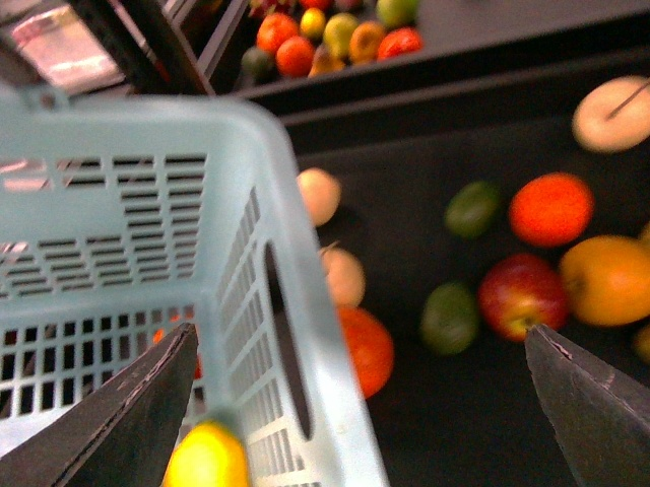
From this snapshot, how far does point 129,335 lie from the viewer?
0.34 meters

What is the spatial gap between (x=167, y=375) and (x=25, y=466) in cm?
2.7

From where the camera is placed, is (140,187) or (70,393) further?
(70,393)

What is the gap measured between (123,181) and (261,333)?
5.14 inches

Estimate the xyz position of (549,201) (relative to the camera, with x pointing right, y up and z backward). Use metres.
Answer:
(0.246, 0.051, -0.440)

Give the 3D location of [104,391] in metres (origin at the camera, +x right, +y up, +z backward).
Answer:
(-0.041, -0.026, -0.074)

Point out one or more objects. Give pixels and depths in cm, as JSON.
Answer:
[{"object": "lemon", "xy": [208, 462], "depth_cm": 28.9}, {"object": "pale blue basket", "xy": [306, 294], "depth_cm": 18.5}, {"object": "orange", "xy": [548, 208], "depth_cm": 43.8}]

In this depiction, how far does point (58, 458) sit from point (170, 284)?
0.31 metres

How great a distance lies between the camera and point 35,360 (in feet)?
1.04

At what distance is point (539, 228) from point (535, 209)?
0.072 feet

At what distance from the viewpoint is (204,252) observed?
325 millimetres

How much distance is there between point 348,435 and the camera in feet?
0.51

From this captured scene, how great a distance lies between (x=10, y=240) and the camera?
0.851 ft

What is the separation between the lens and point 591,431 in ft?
0.26

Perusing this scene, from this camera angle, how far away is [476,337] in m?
0.42

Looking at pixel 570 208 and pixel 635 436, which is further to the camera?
pixel 570 208

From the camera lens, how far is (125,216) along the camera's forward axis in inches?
10.59
